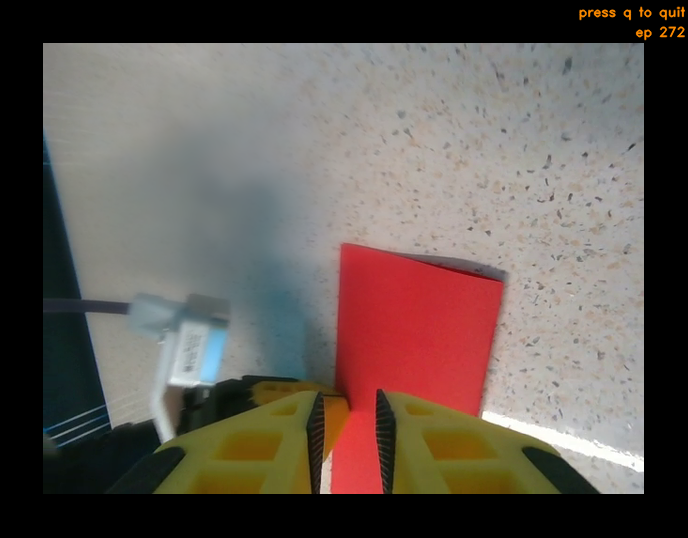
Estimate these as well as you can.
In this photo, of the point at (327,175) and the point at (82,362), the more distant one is the point at (82,362).
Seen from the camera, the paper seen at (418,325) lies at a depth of 20.1 centimeters.
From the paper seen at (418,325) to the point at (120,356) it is 50.6 centimeters.
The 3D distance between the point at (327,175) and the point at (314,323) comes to 10.0 centimeters.
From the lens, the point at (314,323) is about 25.5 centimeters away.
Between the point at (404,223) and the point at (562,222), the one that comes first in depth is the point at (562,222).
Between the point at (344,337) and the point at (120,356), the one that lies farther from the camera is the point at (120,356).
